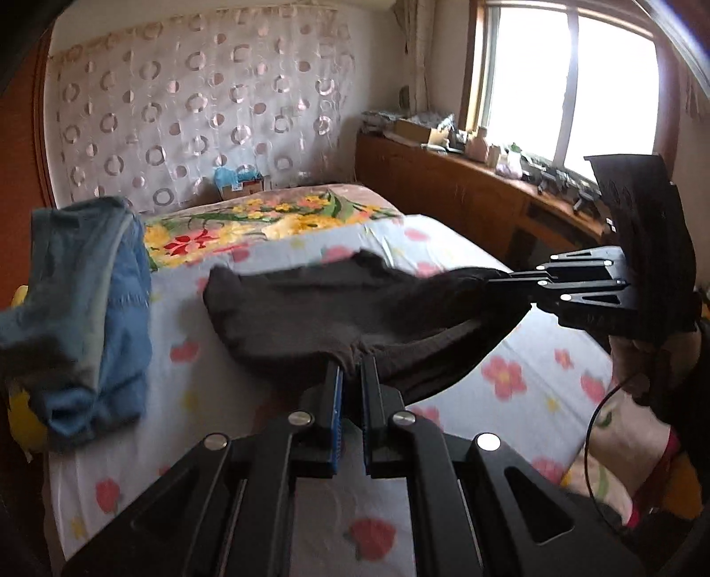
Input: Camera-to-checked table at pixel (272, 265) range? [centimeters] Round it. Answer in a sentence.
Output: I don't see the checked table anywhere in the frame.
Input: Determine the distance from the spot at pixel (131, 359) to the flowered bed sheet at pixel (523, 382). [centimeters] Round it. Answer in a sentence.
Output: The estimated distance from the flowered bed sheet at pixel (523, 382) to the spot at pixel (131, 359) is 38 cm.
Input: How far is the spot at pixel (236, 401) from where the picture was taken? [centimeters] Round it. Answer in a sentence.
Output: From the lens, the spot at pixel (236, 401) is about 20 cm away.
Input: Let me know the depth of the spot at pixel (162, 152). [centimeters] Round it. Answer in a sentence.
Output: The camera sees the spot at pixel (162, 152) at a depth of 131 cm.
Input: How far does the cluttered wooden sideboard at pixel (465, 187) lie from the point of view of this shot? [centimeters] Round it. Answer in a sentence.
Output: In camera coordinates, the cluttered wooden sideboard at pixel (465, 187) has a depth of 136 cm.
